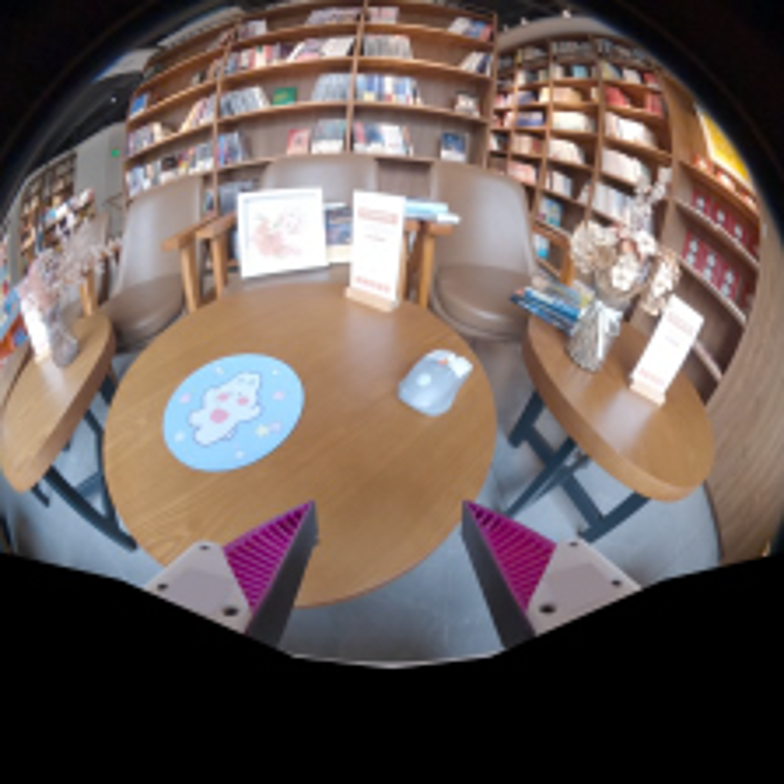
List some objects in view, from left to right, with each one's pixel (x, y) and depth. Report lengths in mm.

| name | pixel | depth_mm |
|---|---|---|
| round blue mouse pad | [239, 407] | 358 |
| white picture frame | [278, 232] | 830 |
| brown leather chair | [337, 176] | 901 |
| book | [337, 218] | 906 |
| white sign with wooden base | [379, 222] | 467 |
| blue computer mouse | [432, 383] | 374 |
| book | [453, 145] | 1474 |
| brown leather chair | [477, 267] | 1067 |
| glass vase | [589, 344] | 470 |

